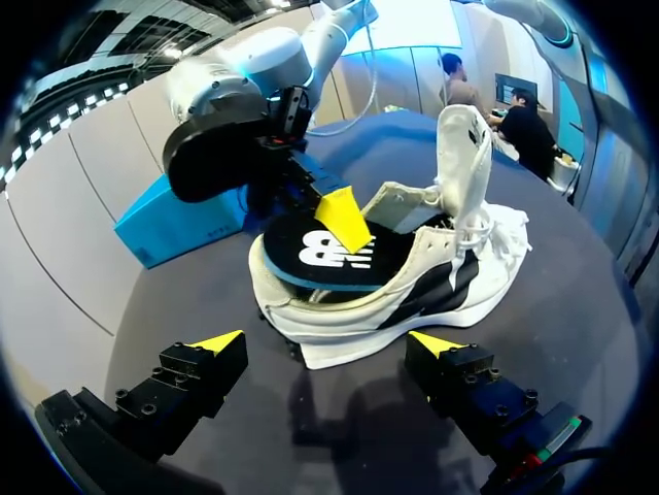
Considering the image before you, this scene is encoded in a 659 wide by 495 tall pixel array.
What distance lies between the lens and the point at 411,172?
382mm

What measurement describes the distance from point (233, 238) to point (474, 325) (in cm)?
38.9

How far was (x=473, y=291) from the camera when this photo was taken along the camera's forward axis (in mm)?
156

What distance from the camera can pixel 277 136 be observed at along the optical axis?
0.143 meters

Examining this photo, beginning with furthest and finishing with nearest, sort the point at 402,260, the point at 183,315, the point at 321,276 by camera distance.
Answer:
the point at 183,315, the point at 402,260, the point at 321,276

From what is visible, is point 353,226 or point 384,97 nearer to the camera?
point 353,226

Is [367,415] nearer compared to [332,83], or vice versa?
[367,415]

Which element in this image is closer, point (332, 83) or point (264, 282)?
point (264, 282)

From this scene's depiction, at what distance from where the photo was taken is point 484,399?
0.135 ft

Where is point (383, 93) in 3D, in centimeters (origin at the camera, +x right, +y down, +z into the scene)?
(53.0, -151.0, 161.6)

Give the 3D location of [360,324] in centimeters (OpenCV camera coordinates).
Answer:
(2.4, 5.2, 15.0)

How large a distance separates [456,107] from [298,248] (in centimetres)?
14.4

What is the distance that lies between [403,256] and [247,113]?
0.520 feet

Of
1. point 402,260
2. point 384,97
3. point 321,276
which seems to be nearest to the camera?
point 321,276

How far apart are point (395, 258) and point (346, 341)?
81 mm

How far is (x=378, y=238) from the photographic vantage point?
0.489ft

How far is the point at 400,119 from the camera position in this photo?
0.690m

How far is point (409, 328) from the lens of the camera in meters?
0.177

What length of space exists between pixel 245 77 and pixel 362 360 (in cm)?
30.6

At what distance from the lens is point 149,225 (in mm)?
325

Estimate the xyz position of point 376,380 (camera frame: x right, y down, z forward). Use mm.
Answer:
(42, 111, 164)

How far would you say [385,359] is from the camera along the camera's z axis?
175 mm

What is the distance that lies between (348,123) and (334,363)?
863 mm
